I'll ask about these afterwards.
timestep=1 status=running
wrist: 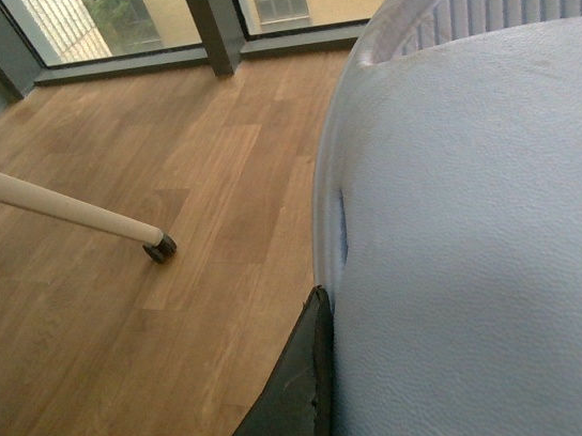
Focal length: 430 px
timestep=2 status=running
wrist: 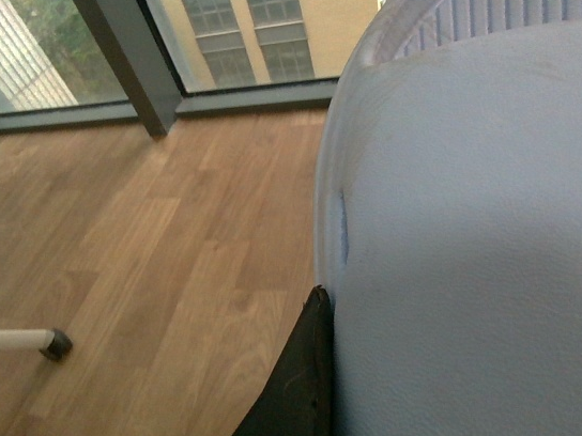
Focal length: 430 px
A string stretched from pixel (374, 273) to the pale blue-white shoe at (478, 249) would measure 18 mm.
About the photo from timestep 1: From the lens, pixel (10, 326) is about 813 mm away.
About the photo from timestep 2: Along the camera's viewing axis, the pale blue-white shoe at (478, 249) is 72 mm out.
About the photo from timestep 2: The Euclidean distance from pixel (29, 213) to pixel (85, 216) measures 192 mm.
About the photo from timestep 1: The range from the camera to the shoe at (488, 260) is 65 mm.
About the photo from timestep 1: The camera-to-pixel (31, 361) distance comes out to 739 mm.
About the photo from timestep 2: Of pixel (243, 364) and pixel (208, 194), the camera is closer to pixel (243, 364).
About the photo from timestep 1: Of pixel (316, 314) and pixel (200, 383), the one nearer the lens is pixel (316, 314).
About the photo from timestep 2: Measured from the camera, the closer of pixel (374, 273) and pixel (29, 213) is pixel (374, 273).
